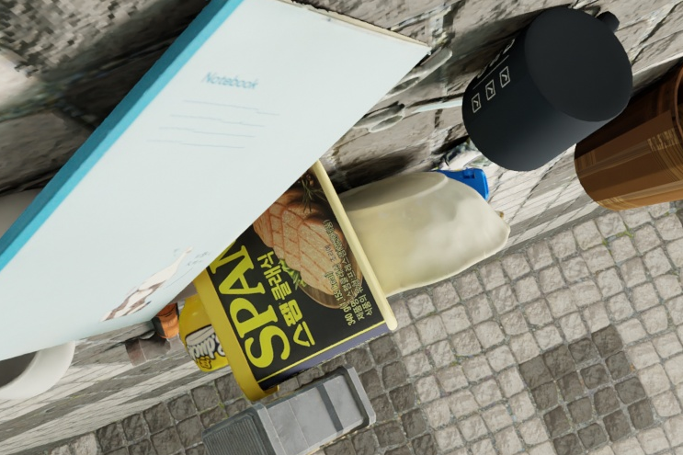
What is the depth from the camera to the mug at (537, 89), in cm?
50.9
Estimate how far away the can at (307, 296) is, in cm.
56.6
